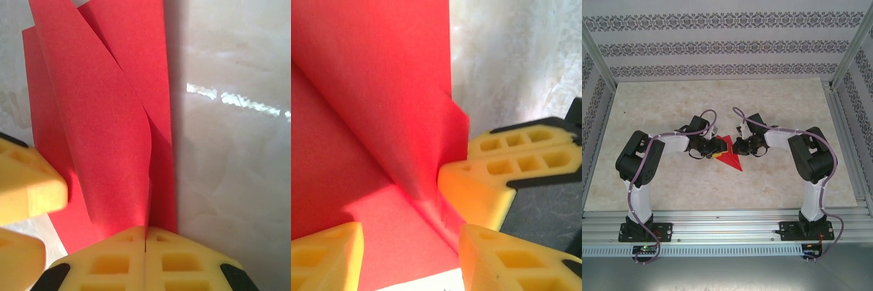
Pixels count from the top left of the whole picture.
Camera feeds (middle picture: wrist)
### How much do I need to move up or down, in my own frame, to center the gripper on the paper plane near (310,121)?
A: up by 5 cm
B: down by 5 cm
A: up by 5 cm

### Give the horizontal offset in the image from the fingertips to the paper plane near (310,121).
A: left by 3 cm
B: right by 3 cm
A: left by 3 cm

